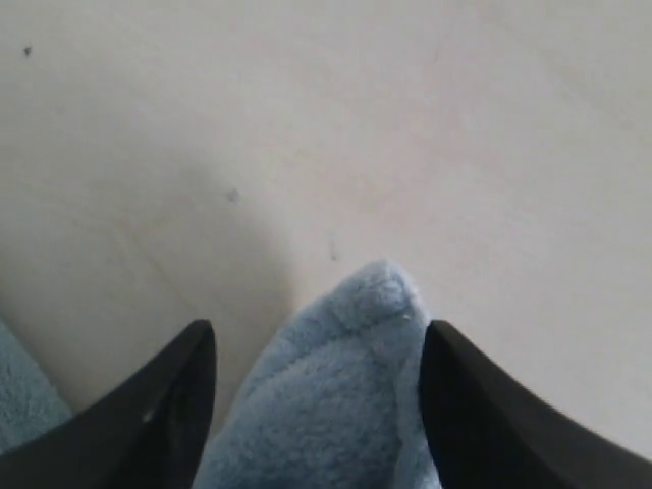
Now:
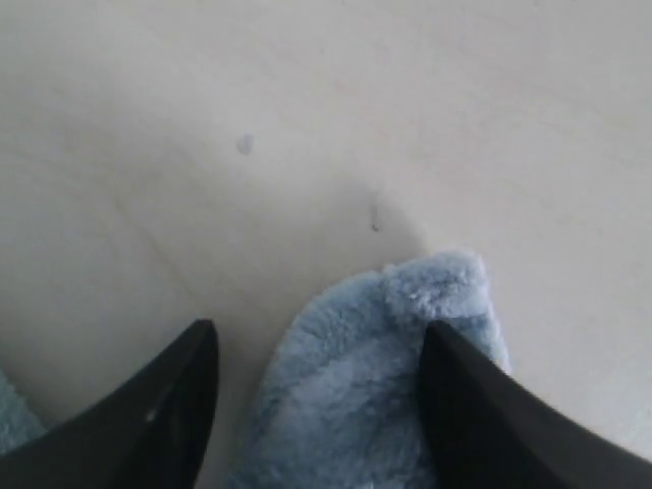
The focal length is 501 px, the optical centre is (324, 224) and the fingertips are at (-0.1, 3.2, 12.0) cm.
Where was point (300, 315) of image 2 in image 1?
[281, 327]
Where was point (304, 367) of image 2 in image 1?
[278, 364]
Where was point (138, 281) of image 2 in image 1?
[146, 296]
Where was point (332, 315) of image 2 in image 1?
[301, 325]
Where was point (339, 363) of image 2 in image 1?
[303, 360]
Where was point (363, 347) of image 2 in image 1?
[322, 348]
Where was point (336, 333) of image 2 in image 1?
[302, 338]
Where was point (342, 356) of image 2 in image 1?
[306, 355]
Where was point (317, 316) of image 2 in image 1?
[290, 325]
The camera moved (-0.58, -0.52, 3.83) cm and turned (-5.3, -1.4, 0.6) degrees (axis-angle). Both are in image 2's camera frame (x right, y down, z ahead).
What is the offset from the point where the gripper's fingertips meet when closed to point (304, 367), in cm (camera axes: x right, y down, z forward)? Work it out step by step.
In image 1: (278, 364)
Lens distortion: small
Corrected for the turn = (278, 364) rotated by (5.3, 1.4, -0.6) degrees = (292, 315)
Disparity in y = 315 − 367 = -52 px
Pixels from centre = 315 − 224 = 91 px
Depth = (focal length × move down − pixels from centre × move ahead) ÷ disparity = (501 × (-0.52) − 91 × 3.83) ÷ (-52) = (-260.52 − 348.53) ÷ (-52) = -609.05 ÷ (-52) = 11.7 cm
Right of the camera = (x − centre x) × depth ÷ focal length = (304 − 324) × 11.7 ÷ 501 = -0.5 cm
Down from the camera = (y − centre y) × depth ÷ focal length = (367 − 224) × 11.7 ÷ 501 = 3.3 cm
From the fingertips = (right, down, depth) − fingertips = (-0.5, 3.3, 11.7) − (-0.1, 3.2, 12.0) = (-0.4, 0.1, -0.3) cm
Is that point where the fingertips would close? yes
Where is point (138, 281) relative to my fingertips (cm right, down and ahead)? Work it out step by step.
In image 1: (146, 296)
Lens distortion: small
Corrected for the turn = (146, 296) rotated by (5.3, 1.4, -0.6) degrees = (162, 251)
Disparity in y = 251 − 281 = -30 px
Pixels from centre = 251 − 224 = 27 px
Depth = (focal length × move down − pixels from centre × move ahead) ÷ disparity = (501 × (-0.52) − 27 × 3.83) ÷ (-30) = (-260.52 − 103.41) ÷ (-30) = -363.93 ÷ (-30) = 12.1 cm
Right of the camera = (x − centre x) × depth ÷ focal length = (138 − 324) × 12.1 ÷ 501 = -4.5 cm
Down from the camera = (y − centre y) × depth ÷ focal length = (281 − 224) × 12.1 ÷ 501 = 1.4 cm
From the fingertips = (right, down, depth) − fingertips = (-4.5, 1.4, 12.1) − (-0.1, 3.2, 12.0) = (-4.4, -1.8, 0.1) cm
Is that point where the fingertips would close? maybe
